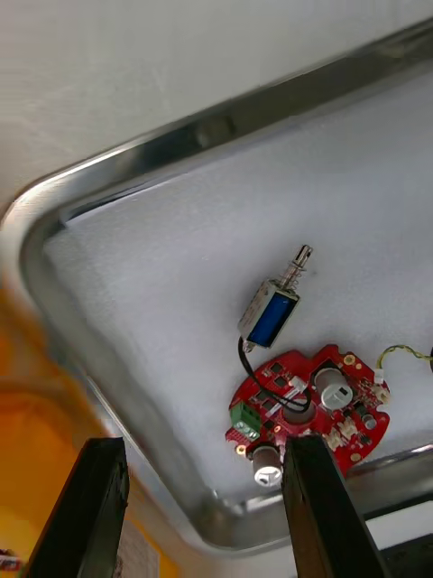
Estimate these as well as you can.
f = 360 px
Point (117, 152) appears at a camera distance of 117 mm.
The Euclidean distance from point (84, 105) to point (122, 433) measures 148 mm.
From the viewpoint of this photo, the round red circuit board near (306, 410) is 204 mm away.
Between the metal tray near (181, 135) and point (345, 379), the more distant from the lens is point (345, 379).
